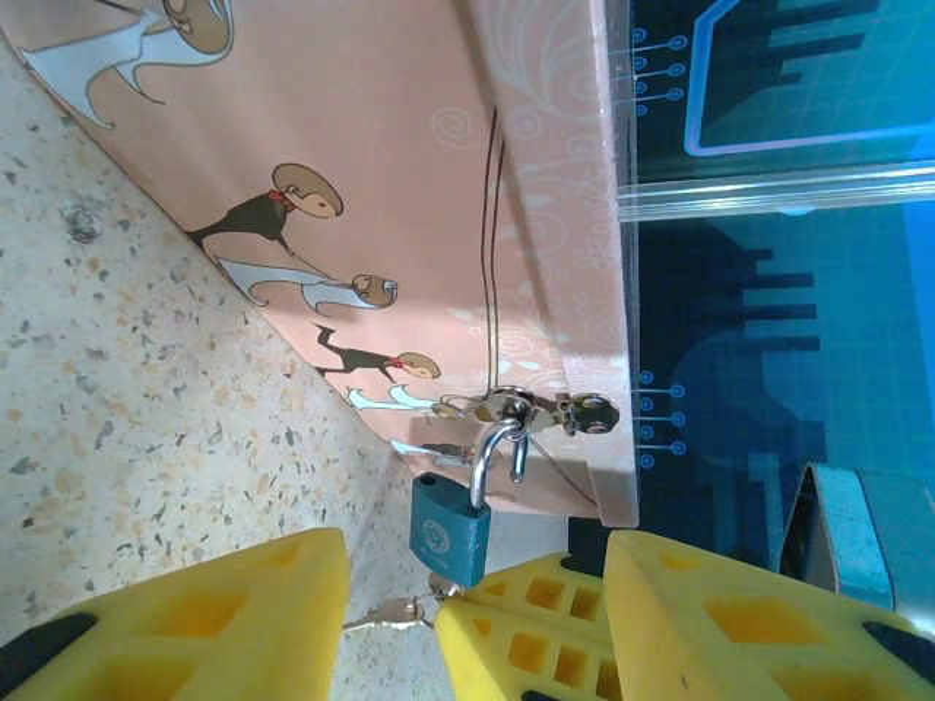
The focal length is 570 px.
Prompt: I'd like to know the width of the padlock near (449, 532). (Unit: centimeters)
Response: The real width of the padlock near (449, 532) is roughly 2 cm.

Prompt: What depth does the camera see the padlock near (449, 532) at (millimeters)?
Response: In this image, the depth of the padlock near (449, 532) is roughly 155 mm.

